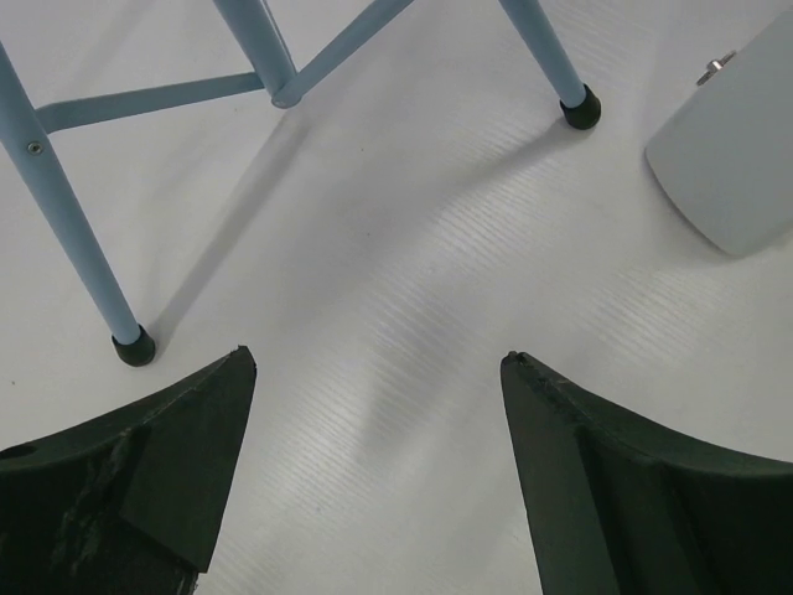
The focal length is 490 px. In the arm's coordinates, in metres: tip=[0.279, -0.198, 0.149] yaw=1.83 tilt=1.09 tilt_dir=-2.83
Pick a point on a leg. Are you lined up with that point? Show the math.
Leg: at (26, 141)
Where the gripper would land if lowered straight down: (411, 384)
Gap right in the image ≈ -0.119 m
Gap up in the image ≈ 0.075 m
Image right, in the arm's axes = (cos(yaw), sin(yaw)) = (cos(1.83), sin(1.83)) = (-0.256, 0.967)
Image up, in the arm's axes = (-sin(yaw), cos(yaw)) = (-0.967, -0.256)
Move = gap right × image right + gap up × image up = -0.119 × (-0.256, 0.967) + 0.075 × (-0.967, -0.256) = (-0.042, -0.134) m
Goal = tip + move = (0.279, -0.198) + (-0.042, -0.134) = (0.237, -0.332) m
Distance to move = √((-0.042)² + (-0.134)²) = 0.140 m
Lined up (within 0.02 m)? 0.140 ≥ 0.02, so no
